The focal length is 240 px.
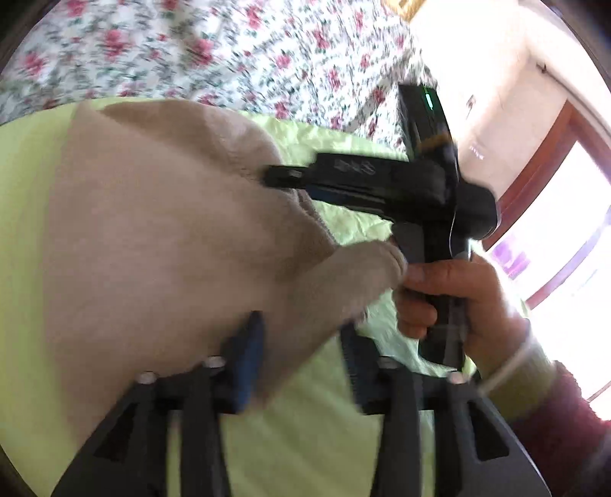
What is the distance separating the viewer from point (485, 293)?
12.8cm

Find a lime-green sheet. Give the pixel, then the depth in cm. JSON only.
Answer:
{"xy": [305, 450], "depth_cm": 12.8}

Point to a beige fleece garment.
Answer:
(160, 244)

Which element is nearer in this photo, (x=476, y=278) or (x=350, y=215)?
(x=476, y=278)

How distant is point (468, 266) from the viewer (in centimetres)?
13.2

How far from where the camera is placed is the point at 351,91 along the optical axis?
1.401 ft

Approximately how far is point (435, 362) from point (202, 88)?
1.470 ft

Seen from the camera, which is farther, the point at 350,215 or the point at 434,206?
the point at 350,215

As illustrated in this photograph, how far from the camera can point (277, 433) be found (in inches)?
5.16

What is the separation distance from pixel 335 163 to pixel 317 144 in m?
0.298

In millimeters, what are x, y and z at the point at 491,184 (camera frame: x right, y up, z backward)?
(1501, 563, -1351)

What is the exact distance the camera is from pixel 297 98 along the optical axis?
379 mm

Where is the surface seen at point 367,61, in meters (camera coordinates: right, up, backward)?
(0.148, 0.438, -0.381)

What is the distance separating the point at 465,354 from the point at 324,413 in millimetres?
117

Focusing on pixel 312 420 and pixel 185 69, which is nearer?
pixel 312 420

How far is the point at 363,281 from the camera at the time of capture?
113mm

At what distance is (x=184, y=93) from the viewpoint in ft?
0.886

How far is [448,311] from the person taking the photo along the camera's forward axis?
5.45 inches

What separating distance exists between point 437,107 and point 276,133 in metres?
0.281
